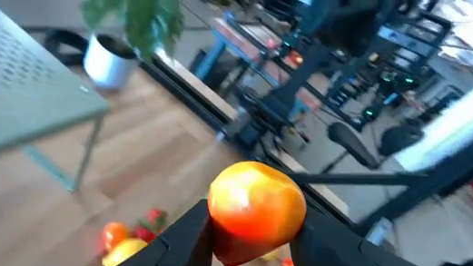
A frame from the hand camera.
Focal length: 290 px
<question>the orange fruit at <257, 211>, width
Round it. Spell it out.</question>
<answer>three centimetres</answer>
